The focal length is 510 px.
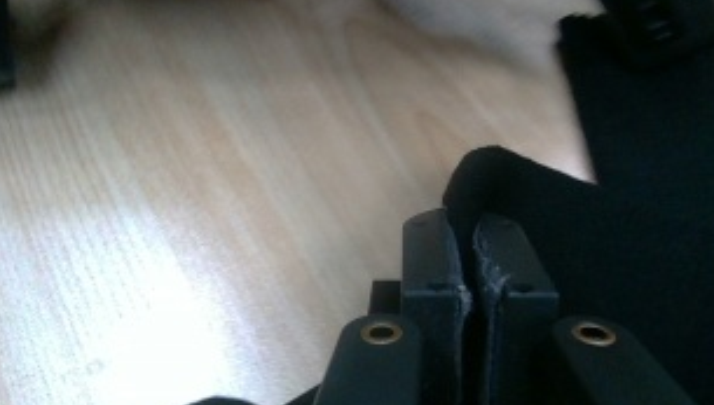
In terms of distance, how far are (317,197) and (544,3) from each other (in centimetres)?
9.6

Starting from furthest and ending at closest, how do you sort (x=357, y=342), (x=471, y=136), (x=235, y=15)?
(x=235, y=15), (x=471, y=136), (x=357, y=342)

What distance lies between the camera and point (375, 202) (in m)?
0.13

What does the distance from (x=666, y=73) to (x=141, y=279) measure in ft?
0.49

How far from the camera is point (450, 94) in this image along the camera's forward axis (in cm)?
14.2

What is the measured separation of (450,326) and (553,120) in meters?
0.09

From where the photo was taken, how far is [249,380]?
11.1 cm

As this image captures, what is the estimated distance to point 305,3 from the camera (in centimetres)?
16.0

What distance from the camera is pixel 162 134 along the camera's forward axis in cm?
14.0

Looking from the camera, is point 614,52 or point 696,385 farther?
point 614,52

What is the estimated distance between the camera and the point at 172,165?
136mm

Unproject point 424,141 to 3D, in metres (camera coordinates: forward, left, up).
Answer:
(0.136, -0.018, 0.016)

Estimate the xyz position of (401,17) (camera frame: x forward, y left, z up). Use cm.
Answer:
(15.6, -1.4, 5.6)

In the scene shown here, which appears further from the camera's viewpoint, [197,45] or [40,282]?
[197,45]

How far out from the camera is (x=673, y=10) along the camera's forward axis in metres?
0.12

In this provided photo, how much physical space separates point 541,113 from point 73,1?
0.465 ft

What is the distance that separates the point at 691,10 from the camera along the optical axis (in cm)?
11.9

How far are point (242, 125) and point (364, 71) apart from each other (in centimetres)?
3.7

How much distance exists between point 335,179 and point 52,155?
0.240ft

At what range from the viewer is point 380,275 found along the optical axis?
120mm

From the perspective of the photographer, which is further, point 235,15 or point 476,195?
point 235,15

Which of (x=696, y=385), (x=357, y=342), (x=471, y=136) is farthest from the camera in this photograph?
(x=471, y=136)

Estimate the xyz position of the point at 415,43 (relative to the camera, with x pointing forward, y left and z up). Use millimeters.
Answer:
(151, -18, 47)
